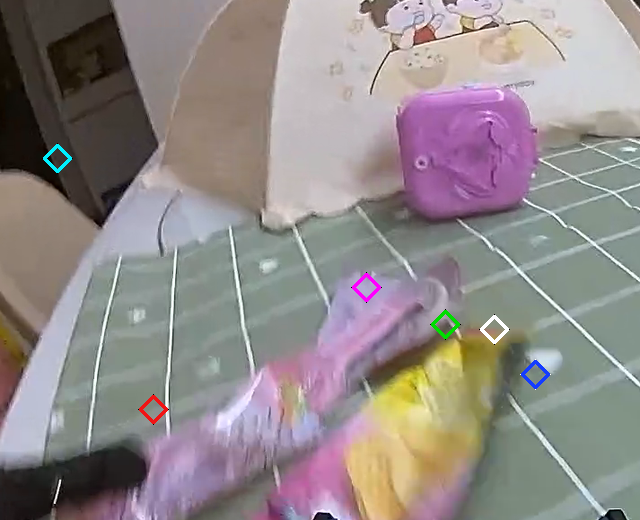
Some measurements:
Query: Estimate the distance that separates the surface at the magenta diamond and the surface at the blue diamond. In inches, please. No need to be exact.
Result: The distance is about 4 inches.
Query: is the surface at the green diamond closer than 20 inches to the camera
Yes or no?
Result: yes
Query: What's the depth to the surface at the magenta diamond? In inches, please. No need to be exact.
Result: Estimated at 12 inches.
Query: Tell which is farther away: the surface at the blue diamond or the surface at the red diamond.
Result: the surface at the red diamond
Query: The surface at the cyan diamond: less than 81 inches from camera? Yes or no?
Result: no
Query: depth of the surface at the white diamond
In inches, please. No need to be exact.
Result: It's roughly 10 inches from the lens.
